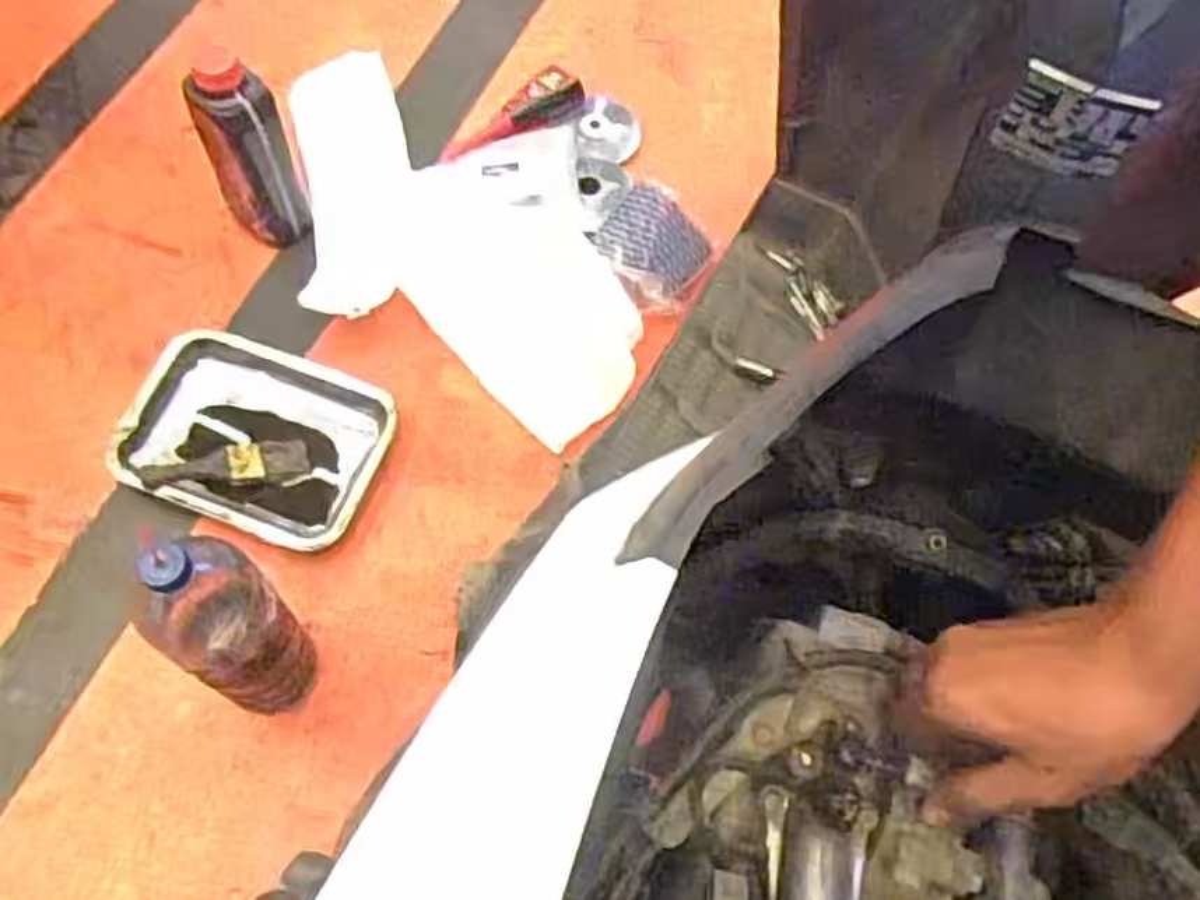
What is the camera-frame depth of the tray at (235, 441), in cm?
98.4
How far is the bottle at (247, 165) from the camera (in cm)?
102.6
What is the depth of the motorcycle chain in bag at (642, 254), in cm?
108.4
